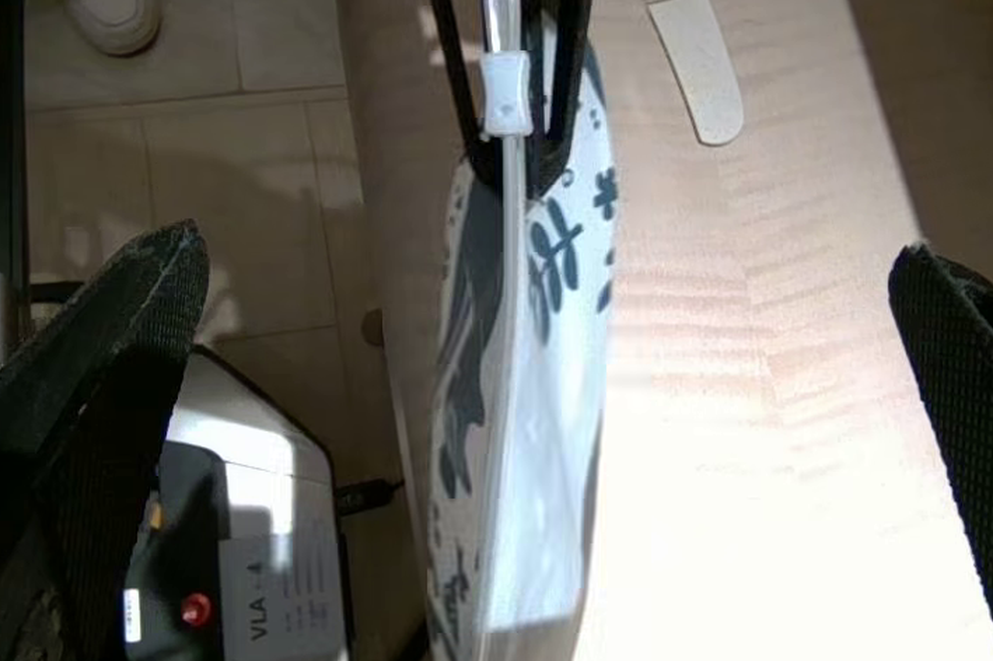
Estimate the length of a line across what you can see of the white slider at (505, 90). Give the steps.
Physical span ≈ 1.3 cm
Edge pixels: (503, 51), (508, 136)
Apparent span = √((508 − 503)² + (136 − 51)²) = 85 px
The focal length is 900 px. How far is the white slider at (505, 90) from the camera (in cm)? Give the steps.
Distance from the camera = focal length × physical span ÷ apparent span = 900 × 1.3 ÷ 85 = 13.8 cm
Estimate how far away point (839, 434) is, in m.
0.337
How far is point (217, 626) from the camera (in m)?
0.753
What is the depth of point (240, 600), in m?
0.761
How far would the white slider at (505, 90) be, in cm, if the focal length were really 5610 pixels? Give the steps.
Distance from the camera = focal length × physical span ÷ apparent span = 5610 × 1.3 ÷ 85 = 85.8 cm
